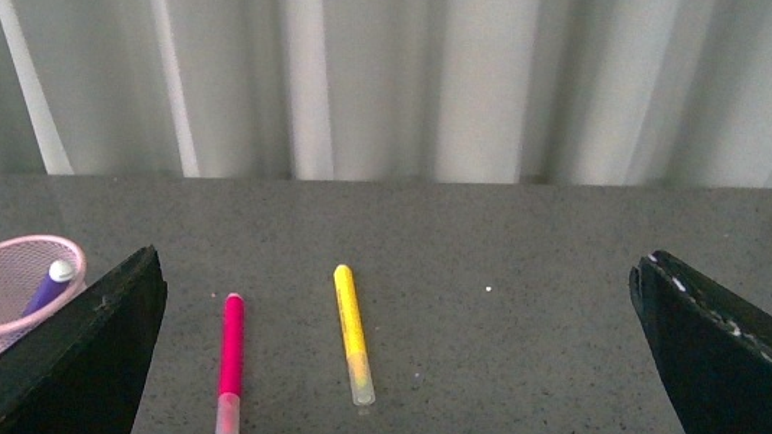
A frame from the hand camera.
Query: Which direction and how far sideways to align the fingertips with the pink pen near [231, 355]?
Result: left: 3.6 inches
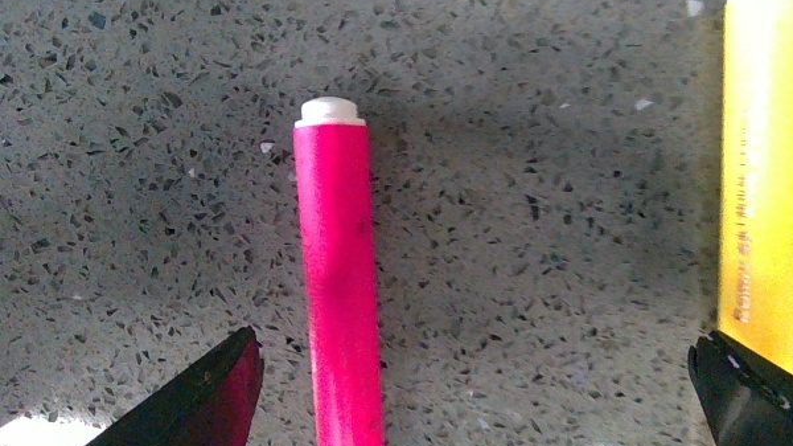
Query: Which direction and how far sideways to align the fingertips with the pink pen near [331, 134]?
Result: left: 1.1 inches
